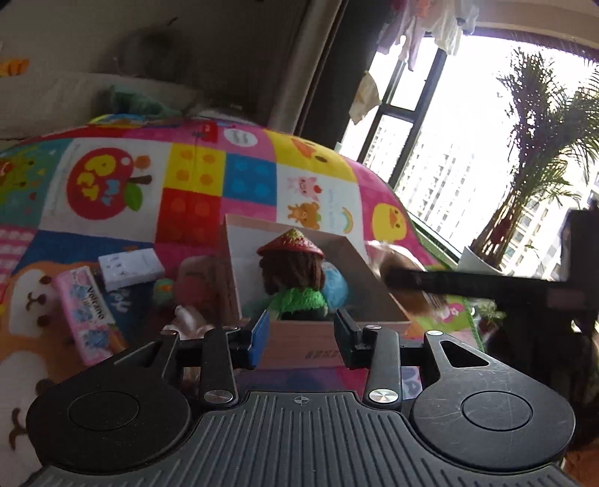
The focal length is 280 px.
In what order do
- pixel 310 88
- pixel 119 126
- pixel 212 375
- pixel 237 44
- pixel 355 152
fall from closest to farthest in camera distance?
1. pixel 212 375
2. pixel 119 126
3. pixel 310 88
4. pixel 237 44
5. pixel 355 152

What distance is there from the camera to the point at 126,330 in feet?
0.74

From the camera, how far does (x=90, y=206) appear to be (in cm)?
32.6

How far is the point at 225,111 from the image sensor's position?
90.3cm

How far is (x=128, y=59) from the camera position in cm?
78.0

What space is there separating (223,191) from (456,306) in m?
0.50

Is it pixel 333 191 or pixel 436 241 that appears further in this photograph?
pixel 436 241

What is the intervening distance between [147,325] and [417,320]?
0.40 metres

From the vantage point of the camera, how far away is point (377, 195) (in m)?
0.63

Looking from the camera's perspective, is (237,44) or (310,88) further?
(237,44)

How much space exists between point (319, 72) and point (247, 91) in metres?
0.42

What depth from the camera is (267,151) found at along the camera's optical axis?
52.6 centimetres

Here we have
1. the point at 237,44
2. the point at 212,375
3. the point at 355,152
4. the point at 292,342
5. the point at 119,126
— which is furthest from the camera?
the point at 355,152

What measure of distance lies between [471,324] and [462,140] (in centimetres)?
227.4

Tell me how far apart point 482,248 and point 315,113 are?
1268 mm

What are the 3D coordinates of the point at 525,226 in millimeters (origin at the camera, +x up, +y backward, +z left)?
(139, -1367, -1442)

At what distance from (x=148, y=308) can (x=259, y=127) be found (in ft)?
1.69

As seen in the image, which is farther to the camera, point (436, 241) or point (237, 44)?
point (436, 241)

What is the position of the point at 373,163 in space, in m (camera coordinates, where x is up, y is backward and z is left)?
(0.970, -3.079, -0.844)

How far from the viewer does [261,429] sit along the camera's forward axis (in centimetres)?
4.9

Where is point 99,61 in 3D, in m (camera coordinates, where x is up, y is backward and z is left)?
(0.779, -0.744, 0.841)

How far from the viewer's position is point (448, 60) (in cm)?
203.9

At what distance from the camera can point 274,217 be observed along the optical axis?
0.48 meters
